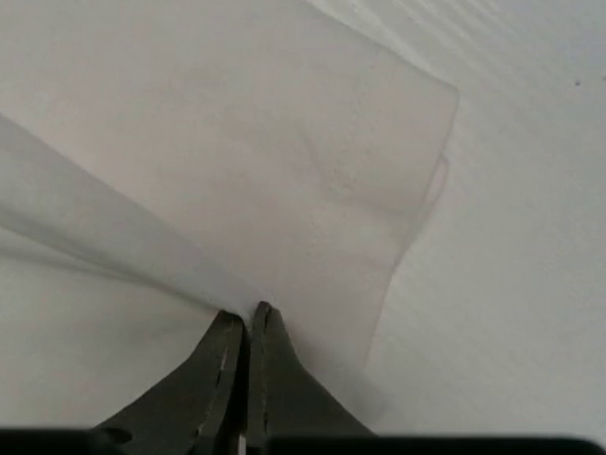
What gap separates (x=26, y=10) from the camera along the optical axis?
0.176 m

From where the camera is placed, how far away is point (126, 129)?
0.581 ft

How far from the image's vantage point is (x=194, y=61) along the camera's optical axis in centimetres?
18.1

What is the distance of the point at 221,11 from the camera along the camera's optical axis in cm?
18.3

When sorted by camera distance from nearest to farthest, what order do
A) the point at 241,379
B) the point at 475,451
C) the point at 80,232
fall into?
the point at 475,451 → the point at 241,379 → the point at 80,232

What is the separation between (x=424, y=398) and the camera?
0.186m

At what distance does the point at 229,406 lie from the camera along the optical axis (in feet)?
0.289

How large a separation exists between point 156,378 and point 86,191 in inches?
2.27

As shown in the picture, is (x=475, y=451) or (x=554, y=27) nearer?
(x=475, y=451)

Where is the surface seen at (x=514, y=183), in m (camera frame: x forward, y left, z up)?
(0.192, -0.064, 0.013)

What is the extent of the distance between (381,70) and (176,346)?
0.102 m

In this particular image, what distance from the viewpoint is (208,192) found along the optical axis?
17.9cm

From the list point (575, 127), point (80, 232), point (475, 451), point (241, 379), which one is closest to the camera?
point (475, 451)

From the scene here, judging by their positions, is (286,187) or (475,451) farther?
(286,187)

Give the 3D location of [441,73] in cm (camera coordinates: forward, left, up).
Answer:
(19.0, -4.2, 4.6)

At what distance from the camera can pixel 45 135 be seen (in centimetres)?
17.5

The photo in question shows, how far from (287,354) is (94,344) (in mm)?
89

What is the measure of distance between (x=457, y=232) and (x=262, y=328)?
0.282 ft

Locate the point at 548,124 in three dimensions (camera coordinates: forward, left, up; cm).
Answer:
(19.4, -7.5, 3.1)

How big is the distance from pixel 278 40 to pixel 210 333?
0.099 metres

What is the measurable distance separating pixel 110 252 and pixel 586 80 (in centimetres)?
15.3

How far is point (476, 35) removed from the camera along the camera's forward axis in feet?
0.631
